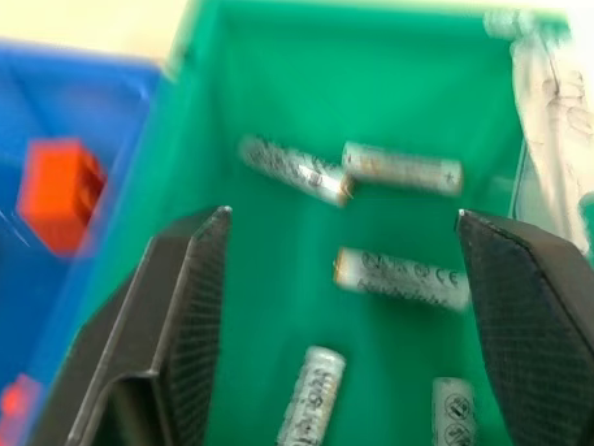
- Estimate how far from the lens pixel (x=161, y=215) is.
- approx. 14.6 cm
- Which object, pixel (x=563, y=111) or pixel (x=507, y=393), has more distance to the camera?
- pixel (x=563, y=111)
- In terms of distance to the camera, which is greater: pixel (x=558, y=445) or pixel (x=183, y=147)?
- pixel (x=183, y=147)
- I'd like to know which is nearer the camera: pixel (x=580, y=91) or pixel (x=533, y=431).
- pixel (x=533, y=431)
